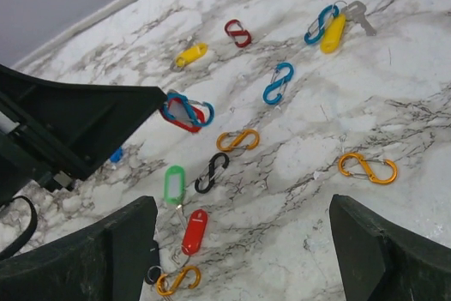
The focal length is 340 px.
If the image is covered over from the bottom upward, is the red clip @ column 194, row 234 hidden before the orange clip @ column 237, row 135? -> Yes
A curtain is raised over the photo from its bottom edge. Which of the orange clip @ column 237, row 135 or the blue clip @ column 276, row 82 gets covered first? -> The orange clip
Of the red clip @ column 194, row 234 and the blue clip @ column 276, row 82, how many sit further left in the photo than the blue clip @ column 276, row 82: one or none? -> One
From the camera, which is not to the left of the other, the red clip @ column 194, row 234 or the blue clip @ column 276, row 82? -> The blue clip
